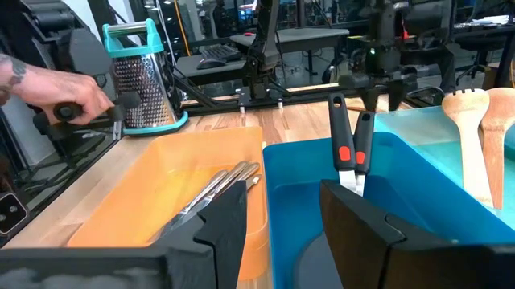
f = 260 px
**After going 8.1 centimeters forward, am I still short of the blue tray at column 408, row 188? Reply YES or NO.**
YES

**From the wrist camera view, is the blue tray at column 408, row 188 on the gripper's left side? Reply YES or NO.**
NO

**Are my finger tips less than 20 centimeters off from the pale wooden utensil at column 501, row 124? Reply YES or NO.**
NO

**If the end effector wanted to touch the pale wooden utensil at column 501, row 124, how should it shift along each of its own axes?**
30.3 centimeters to the right, 3.7 centimeters down, 23.4 centimeters forward

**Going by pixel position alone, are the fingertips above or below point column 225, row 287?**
above

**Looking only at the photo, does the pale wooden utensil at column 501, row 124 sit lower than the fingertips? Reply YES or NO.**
NO

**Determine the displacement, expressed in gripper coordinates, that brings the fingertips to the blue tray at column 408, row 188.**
17.2 centimeters to the right, 10.8 centimeters down, 19.1 centimeters forward

